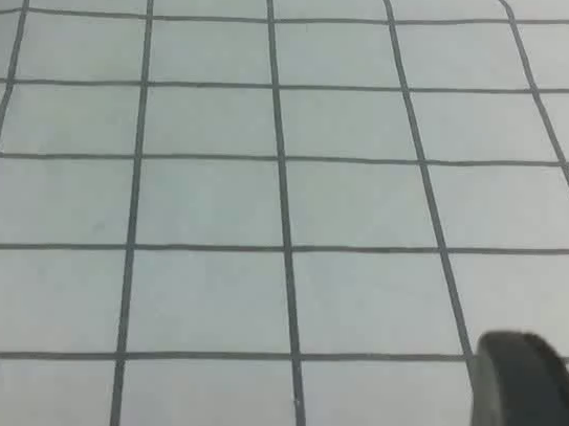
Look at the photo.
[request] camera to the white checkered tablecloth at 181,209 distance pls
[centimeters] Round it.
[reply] Its depth is about 31 cm.
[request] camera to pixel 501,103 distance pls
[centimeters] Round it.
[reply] Its depth is about 36 cm.
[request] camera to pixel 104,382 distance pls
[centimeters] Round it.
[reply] Its depth is about 26 cm.
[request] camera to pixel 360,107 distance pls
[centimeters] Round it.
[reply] Its depth is about 36 cm.
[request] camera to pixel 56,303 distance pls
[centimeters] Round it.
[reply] Its depth is about 28 cm.
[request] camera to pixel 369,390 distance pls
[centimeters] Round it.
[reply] Its depth is about 27 cm.
